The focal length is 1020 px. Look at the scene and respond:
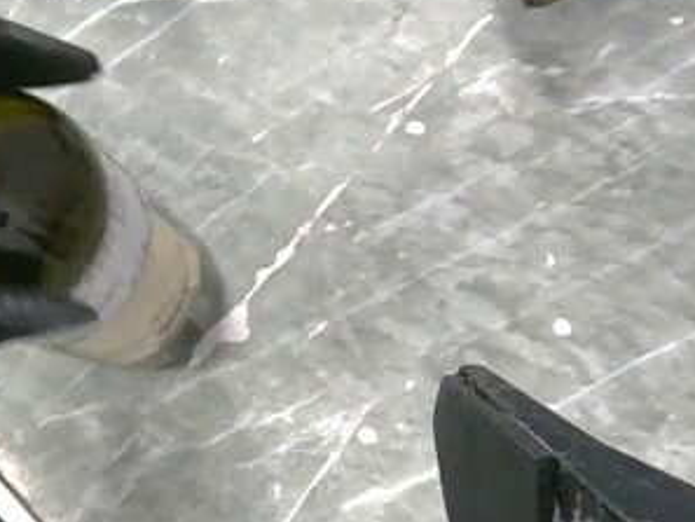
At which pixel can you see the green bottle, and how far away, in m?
[31,207], 0.284 m

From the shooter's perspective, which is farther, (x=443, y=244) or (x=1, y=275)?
(x=443, y=244)

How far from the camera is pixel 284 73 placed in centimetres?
49.7

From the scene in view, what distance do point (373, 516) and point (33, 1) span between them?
0.325 metres

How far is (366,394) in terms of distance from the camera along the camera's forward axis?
17.83 inches

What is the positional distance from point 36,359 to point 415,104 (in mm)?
221

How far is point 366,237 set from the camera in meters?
0.470

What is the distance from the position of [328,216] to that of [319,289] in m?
0.034

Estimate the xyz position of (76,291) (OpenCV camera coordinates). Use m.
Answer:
(-0.082, 0.009, 0.298)

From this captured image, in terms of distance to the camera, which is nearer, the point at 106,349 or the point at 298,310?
the point at 106,349

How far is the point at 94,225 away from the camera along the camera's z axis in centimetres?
29.5

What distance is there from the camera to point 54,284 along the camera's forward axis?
11.49 inches

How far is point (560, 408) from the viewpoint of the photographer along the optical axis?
436 mm

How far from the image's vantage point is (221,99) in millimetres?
501

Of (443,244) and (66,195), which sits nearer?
(66,195)

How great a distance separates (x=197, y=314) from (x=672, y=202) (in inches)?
8.23

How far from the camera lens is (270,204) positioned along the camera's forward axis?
483 mm

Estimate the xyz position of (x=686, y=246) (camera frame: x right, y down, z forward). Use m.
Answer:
(0.139, -0.006, 0.440)
